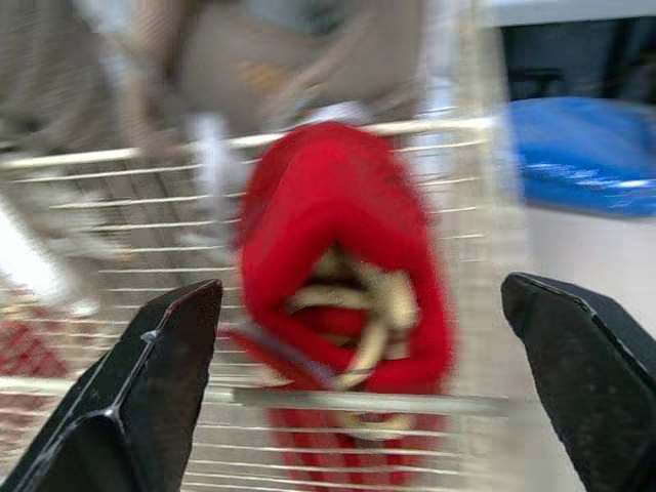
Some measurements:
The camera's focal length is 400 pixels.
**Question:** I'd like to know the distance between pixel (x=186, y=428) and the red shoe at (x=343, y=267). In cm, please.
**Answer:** Best guess: 5.4 cm.

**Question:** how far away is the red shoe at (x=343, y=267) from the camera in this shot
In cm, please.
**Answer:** That's 10.9 cm.

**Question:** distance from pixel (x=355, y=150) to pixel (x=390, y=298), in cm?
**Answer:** Close to 4.0 cm.

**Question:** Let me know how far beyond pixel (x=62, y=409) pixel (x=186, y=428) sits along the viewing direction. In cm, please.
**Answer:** Estimated 2.1 cm.

